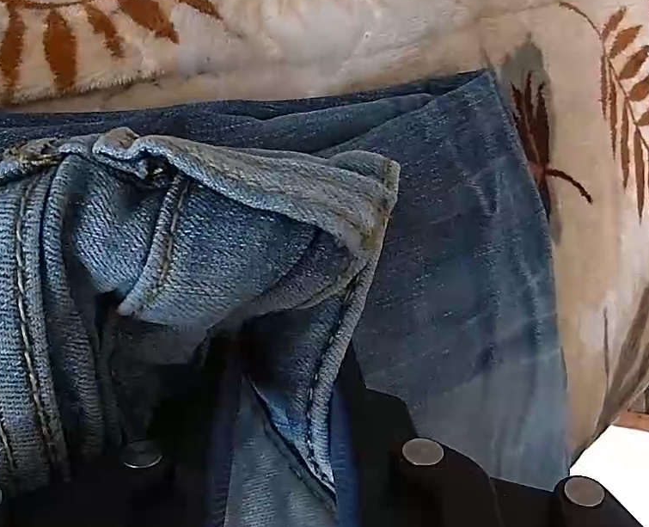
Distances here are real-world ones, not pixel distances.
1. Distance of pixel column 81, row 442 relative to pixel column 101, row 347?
1.8 centimetres
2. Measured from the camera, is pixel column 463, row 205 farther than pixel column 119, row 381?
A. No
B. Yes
B
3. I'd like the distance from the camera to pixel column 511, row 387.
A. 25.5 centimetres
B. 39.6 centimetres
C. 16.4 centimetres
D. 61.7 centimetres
C
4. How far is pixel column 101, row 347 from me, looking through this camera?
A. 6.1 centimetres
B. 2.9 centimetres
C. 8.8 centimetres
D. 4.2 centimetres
C
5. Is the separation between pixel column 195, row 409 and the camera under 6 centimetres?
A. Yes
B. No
B
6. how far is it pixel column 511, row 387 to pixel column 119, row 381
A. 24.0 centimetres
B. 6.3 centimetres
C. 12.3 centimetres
C
